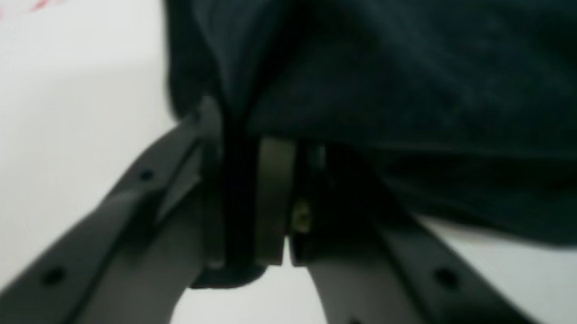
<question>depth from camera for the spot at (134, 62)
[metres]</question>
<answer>0.208</answer>
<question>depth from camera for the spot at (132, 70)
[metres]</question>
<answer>0.209</answer>
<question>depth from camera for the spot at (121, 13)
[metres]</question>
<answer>0.209</answer>
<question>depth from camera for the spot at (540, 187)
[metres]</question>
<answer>0.167</answer>
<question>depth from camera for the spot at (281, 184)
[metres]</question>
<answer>0.095</answer>
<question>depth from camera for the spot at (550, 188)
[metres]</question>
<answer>0.166</answer>
